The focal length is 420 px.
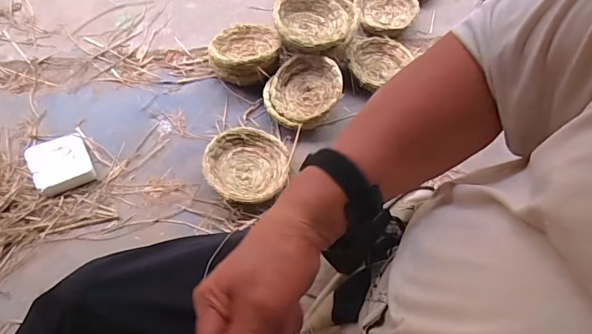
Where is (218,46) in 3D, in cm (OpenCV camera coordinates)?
(-21.2, -32.3, 113.8)

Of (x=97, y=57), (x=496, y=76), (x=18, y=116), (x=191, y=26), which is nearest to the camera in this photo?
(x=496, y=76)

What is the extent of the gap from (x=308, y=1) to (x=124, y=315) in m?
0.949

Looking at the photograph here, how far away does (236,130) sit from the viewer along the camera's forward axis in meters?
0.995

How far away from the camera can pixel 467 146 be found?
387 mm

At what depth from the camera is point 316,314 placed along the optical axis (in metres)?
0.409

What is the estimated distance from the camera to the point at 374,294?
1.196 feet

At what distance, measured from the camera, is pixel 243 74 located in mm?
1070

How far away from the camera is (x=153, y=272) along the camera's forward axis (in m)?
0.425

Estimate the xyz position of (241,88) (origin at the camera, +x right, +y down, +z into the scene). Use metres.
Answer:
(-0.145, -0.206, 1.124)

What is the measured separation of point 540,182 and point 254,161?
77.9cm

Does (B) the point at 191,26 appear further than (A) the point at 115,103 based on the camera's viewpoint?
Yes

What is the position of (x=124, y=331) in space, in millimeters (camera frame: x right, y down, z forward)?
(-174, 166, 410)

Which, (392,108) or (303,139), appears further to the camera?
(303,139)

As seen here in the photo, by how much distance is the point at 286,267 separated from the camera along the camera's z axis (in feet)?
0.965

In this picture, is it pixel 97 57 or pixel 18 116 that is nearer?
pixel 18 116

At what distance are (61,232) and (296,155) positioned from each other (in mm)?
562

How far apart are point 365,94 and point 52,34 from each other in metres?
0.904

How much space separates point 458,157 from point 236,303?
9.32 inches

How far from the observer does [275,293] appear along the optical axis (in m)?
0.283

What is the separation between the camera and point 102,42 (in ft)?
3.881

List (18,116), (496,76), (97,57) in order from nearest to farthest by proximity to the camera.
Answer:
(496,76) → (18,116) → (97,57)

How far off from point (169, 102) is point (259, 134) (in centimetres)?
27.8
